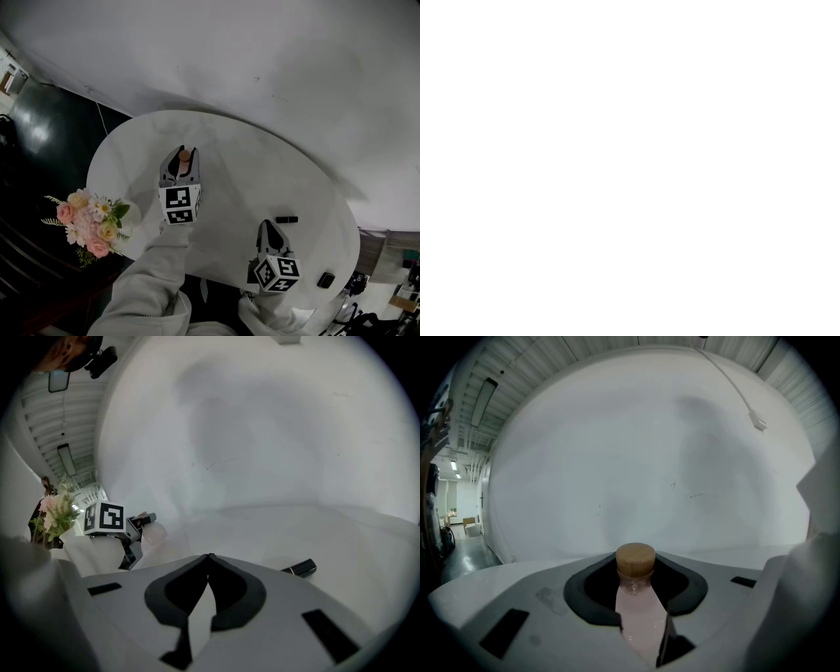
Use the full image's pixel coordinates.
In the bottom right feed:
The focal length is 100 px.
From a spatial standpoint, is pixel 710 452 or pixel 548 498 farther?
pixel 548 498

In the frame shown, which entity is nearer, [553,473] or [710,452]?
[710,452]

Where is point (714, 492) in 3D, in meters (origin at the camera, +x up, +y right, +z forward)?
(0.038, 0.260, 0.258)

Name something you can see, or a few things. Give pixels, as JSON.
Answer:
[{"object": "small container", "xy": [639, 612]}, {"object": "cork stopper", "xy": [634, 560]}]

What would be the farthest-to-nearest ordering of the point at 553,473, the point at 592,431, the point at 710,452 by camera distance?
the point at 553,473 > the point at 592,431 > the point at 710,452

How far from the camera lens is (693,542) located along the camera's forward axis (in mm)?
272

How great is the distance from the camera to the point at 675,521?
0.925 feet

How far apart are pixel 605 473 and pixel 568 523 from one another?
24.2cm

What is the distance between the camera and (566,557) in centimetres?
35.5

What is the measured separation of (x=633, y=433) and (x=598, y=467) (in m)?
0.169

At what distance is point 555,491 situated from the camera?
35.3 cm

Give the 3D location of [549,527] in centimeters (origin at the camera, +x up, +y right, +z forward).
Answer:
(-10.9, -37.3, 36.5)

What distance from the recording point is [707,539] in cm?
26.4

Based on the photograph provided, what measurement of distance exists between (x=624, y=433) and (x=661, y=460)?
0.164 meters

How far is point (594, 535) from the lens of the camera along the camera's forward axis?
327 millimetres

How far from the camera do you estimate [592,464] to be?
0.322m

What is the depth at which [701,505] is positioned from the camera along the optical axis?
26.7 centimetres

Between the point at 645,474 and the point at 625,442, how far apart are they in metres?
0.135
